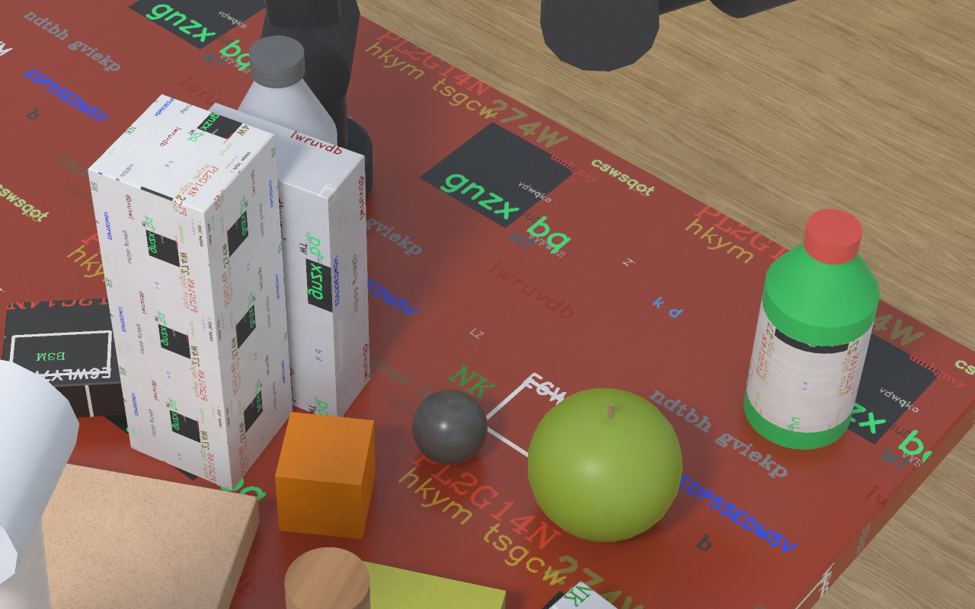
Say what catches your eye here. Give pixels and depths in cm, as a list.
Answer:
- block [325, 475]: 106.3 cm
- bottle [812, 336]: 108.0 cm

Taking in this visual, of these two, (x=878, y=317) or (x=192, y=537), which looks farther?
(x=878, y=317)

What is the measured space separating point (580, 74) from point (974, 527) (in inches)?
35.66

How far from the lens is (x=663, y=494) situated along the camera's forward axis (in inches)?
41.62

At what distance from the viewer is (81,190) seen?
128.5 cm

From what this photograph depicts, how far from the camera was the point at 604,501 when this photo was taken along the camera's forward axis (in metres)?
1.044

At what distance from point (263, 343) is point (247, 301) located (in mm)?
45

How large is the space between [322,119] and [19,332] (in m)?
0.221

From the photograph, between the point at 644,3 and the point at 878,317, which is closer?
the point at 644,3

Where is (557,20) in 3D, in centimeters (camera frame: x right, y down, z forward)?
(3.4, -13.9, 97.1)

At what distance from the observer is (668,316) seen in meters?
1.218

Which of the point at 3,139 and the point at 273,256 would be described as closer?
the point at 273,256

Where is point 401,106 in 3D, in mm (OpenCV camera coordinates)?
(-58, -135, 1352)

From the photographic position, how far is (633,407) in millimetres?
1063

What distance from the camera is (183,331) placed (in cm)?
103.4

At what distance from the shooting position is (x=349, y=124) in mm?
1284

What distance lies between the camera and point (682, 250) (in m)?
1.260

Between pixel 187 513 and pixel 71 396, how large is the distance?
0.379 ft
